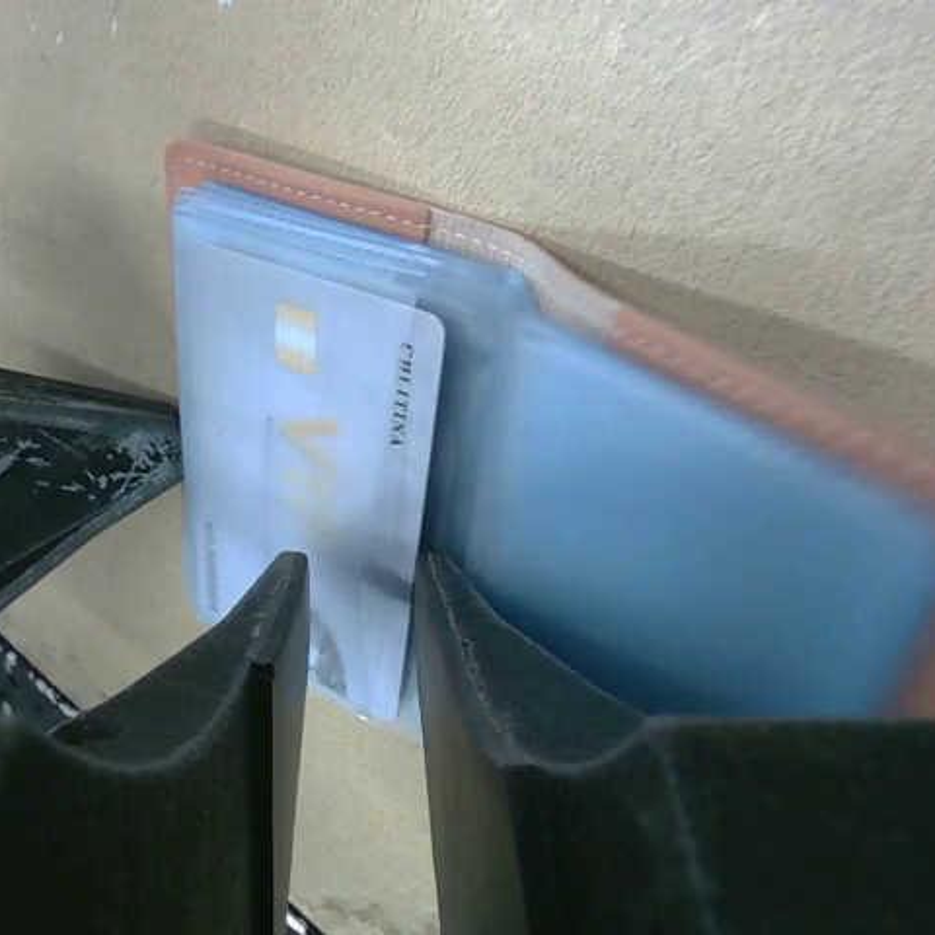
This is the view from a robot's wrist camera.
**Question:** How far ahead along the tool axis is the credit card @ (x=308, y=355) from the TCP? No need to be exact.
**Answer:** Still 2 cm.

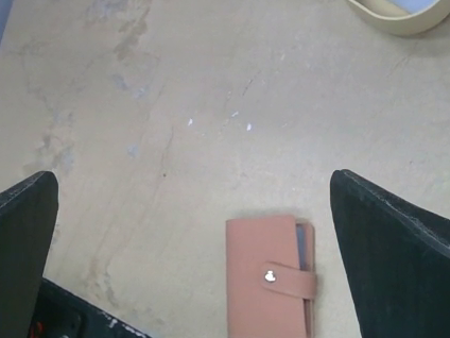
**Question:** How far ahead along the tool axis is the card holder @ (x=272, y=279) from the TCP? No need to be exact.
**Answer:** Still 6 cm.

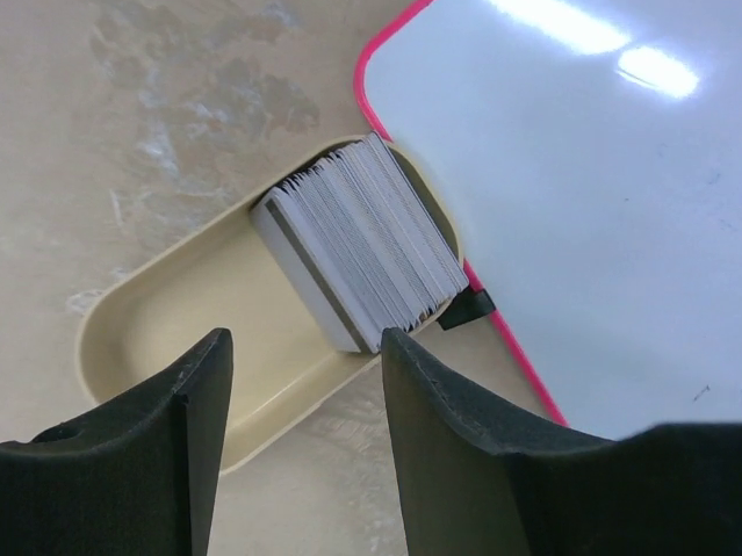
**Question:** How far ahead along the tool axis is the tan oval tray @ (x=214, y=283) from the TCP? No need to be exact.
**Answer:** Still 9 cm.

